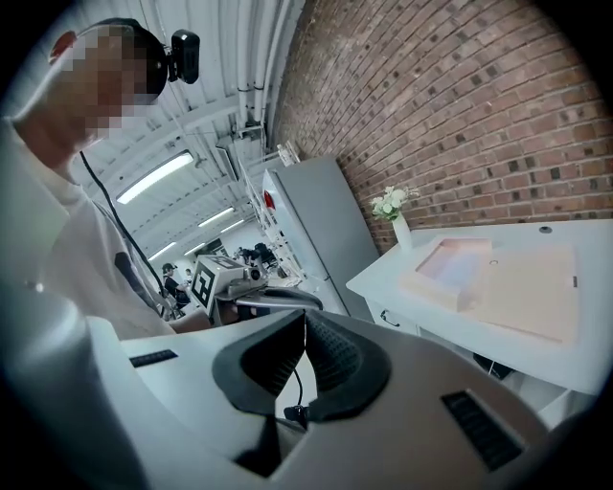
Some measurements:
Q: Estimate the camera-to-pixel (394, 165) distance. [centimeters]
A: Roughly 73.7 cm from the viewpoint.
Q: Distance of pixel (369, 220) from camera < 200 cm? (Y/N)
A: Y.
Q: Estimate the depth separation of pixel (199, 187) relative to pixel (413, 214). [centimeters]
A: Depth difference is 221.7 cm.
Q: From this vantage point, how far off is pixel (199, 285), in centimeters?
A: 17.5 cm or so.
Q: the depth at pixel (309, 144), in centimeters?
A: 135.6 cm from the camera.
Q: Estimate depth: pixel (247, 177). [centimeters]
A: Close to 144.2 cm.
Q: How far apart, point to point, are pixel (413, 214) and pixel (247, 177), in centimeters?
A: Approximately 156.8 cm.
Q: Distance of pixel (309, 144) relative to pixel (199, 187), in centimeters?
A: Roughly 318.5 cm in a straight line.
